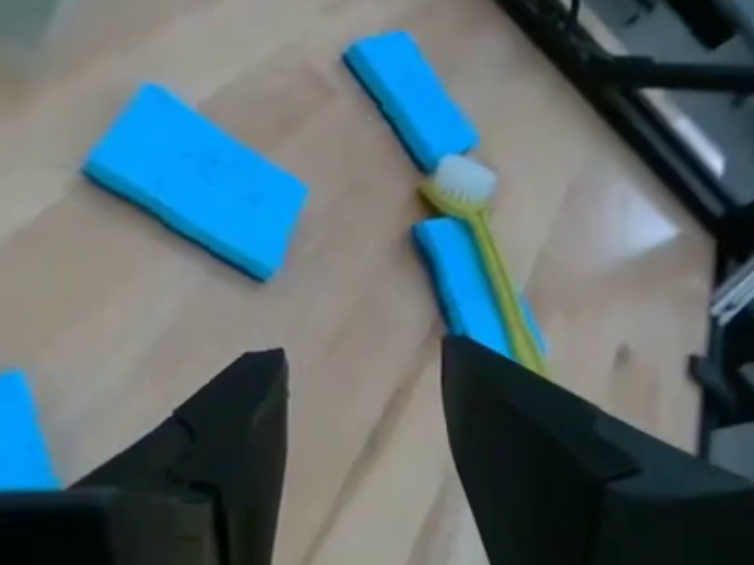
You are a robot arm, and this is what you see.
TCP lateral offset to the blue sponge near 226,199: 5 cm to the left
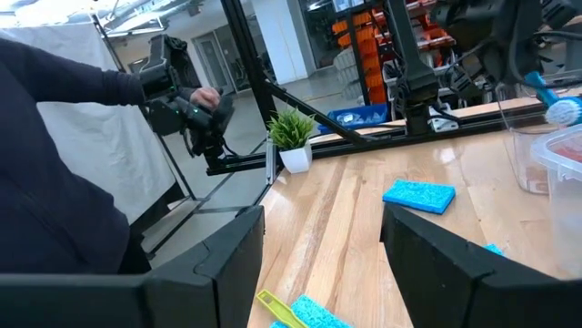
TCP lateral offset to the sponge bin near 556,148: 25 cm to the right
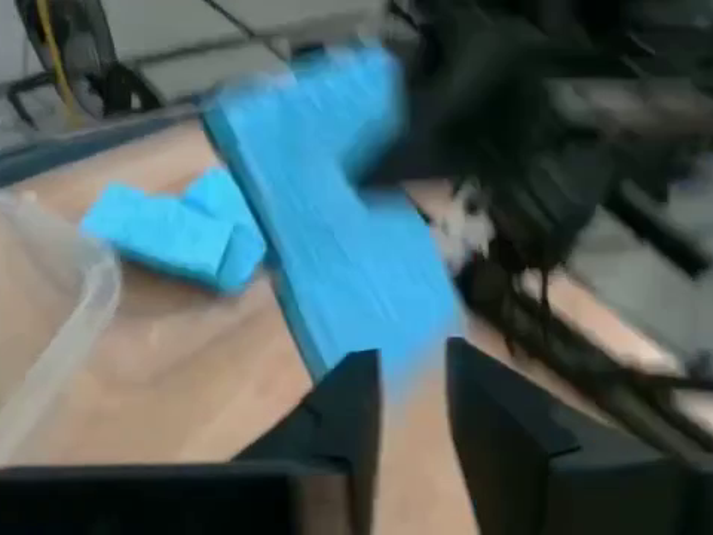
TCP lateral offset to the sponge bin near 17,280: 26 cm to the left
